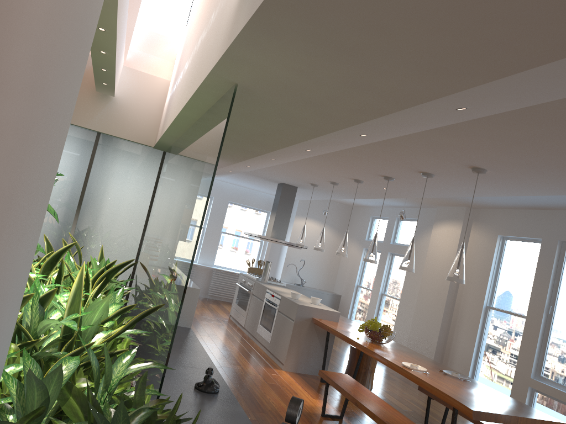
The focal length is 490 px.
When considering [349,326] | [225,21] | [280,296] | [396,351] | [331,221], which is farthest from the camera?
[331,221]

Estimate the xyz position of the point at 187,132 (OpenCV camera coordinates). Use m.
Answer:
(-0.80, -0.67, 4.12)

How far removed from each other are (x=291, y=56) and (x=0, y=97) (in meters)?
1.07

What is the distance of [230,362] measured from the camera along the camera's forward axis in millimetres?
5801

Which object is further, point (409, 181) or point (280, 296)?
point (280, 296)

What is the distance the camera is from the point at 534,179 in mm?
4109

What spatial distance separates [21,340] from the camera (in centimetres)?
256

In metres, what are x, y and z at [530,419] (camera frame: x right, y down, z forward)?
(1.79, 1.50, 3.54)

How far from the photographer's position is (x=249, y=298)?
312 inches

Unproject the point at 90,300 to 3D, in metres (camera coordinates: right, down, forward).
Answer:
(-1.22, 0.56, 3.10)

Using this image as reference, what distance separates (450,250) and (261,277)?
297 centimetres

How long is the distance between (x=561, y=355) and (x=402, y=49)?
5.25 m

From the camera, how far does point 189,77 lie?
3498mm

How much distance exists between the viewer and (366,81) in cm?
210

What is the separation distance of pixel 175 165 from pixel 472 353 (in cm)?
488

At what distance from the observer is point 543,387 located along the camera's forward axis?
5616mm

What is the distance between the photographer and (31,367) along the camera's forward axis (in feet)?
6.18

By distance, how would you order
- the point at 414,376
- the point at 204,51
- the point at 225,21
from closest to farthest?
the point at 225,21 < the point at 204,51 < the point at 414,376

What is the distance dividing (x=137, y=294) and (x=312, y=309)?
2.32 m

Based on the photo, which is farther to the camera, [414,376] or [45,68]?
[414,376]

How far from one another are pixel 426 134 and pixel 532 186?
57.4 inches

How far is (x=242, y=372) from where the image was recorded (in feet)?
18.1

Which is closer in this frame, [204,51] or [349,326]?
[204,51]
